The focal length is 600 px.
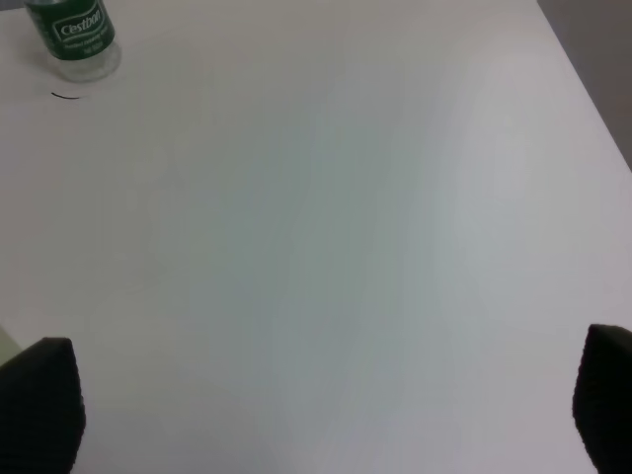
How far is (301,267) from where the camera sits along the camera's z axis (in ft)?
1.274

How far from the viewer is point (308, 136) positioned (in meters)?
0.460

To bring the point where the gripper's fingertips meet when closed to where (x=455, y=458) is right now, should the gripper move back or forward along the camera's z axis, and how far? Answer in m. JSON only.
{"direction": "forward", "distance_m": 0.201}

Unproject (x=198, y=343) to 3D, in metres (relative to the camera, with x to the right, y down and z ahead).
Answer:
(-0.070, 0.062, 0.353)

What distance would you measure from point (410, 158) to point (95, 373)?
10.28 inches

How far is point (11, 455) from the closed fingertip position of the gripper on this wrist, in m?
0.057

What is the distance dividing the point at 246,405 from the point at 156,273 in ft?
0.346

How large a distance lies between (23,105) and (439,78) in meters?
0.332

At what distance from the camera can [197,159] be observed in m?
0.440

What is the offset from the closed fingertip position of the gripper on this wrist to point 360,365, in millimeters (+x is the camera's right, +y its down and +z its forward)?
(22, 45, 229)

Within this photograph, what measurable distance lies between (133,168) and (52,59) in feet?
0.416

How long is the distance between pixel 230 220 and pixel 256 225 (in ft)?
0.059

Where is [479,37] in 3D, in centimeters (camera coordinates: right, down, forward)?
(14.5, -18.0, 54.4)

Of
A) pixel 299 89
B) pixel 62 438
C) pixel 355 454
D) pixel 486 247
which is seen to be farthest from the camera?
pixel 299 89

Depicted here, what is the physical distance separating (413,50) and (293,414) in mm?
340

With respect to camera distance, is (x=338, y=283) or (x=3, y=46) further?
(x=3, y=46)

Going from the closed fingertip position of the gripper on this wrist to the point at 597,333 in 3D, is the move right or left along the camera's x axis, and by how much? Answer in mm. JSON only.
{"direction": "right", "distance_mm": 50}

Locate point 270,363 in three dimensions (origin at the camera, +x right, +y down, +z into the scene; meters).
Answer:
(-0.028, 0.073, 0.347)

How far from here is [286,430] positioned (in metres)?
0.325

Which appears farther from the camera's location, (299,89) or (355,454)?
(299,89)

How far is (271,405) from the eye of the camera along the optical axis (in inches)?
13.10

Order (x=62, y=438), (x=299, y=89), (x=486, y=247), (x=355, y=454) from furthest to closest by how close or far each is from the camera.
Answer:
(x=299, y=89), (x=486, y=247), (x=355, y=454), (x=62, y=438)

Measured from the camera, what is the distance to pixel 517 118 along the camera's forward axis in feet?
1.583

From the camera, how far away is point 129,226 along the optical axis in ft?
1.316

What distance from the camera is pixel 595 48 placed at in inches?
25.26

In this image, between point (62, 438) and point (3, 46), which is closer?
point (62, 438)

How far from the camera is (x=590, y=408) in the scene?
117 mm
